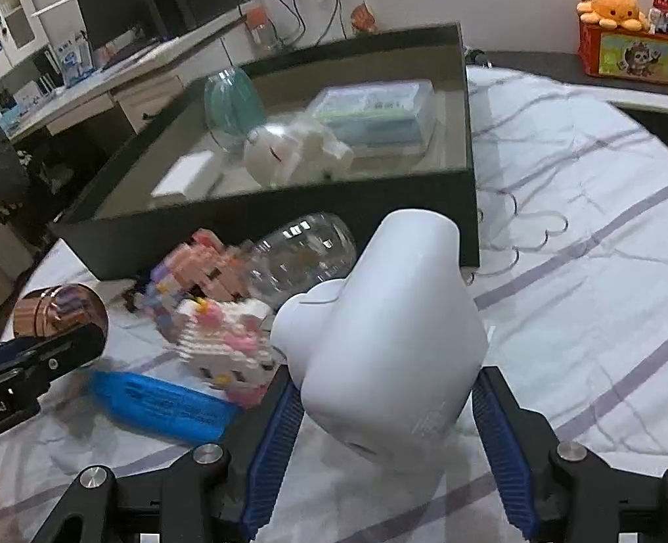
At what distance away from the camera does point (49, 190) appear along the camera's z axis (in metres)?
1.510

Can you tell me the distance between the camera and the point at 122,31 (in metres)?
1.336

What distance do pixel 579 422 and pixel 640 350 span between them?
0.042 meters

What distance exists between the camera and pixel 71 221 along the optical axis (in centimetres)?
25.9

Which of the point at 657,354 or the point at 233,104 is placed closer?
the point at 657,354

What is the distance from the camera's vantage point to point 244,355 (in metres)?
0.145

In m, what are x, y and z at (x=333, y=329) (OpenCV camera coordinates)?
(0.000, 0.013, 0.094)

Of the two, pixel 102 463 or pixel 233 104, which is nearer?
pixel 102 463

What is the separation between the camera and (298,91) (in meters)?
0.368

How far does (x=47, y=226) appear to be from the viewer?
1647 millimetres

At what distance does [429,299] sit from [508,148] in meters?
0.189

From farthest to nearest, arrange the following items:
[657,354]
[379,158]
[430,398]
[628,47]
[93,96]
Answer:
1. [93,96]
2. [628,47]
3. [379,158]
4. [657,354]
5. [430,398]

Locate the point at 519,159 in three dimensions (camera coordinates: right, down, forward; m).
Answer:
(0.114, -0.071, 0.227)

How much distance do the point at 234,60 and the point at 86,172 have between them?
1.019 metres

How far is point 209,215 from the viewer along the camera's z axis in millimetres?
195

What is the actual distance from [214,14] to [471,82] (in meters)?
1.203

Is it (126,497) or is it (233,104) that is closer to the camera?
(126,497)

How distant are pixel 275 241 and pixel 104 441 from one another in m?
0.144

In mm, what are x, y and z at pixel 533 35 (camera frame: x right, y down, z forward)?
(626, -781, 1043)

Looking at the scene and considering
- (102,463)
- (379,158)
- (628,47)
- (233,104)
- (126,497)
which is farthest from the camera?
(628,47)

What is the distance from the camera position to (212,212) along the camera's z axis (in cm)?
19.3

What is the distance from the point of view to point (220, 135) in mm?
325

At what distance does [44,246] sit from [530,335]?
2.373 meters
